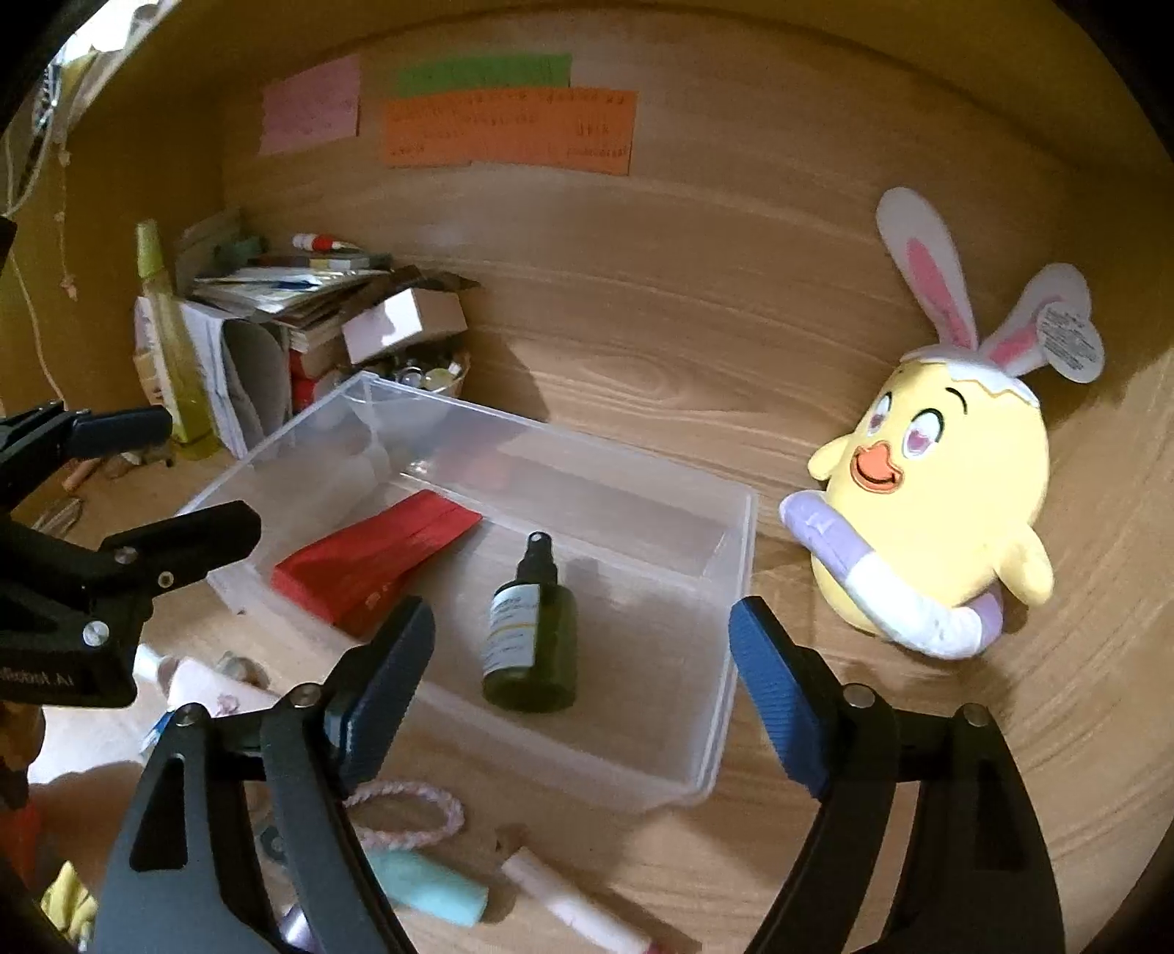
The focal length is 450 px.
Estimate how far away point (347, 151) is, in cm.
27.9
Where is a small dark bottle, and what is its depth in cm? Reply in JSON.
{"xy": [532, 647], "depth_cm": 17.9}
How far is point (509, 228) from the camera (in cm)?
29.9
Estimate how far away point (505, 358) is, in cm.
36.5
